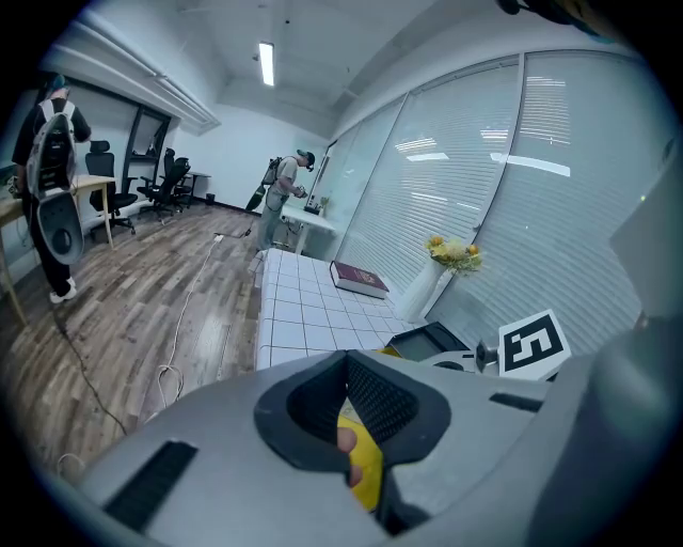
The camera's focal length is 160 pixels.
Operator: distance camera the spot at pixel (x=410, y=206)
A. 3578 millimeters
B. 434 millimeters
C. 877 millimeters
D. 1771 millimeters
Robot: C. 877 millimeters
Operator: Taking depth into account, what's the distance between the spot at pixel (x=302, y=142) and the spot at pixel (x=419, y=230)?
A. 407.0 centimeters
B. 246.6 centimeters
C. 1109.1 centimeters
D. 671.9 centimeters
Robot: A. 407.0 centimeters
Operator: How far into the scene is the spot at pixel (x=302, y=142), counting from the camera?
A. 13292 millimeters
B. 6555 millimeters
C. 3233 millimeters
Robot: C. 3233 millimeters
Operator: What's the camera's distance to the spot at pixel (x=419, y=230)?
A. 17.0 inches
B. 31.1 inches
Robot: B. 31.1 inches
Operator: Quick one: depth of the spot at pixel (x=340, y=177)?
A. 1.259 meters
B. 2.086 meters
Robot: B. 2.086 meters
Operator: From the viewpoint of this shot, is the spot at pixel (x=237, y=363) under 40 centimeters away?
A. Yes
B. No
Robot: B. No
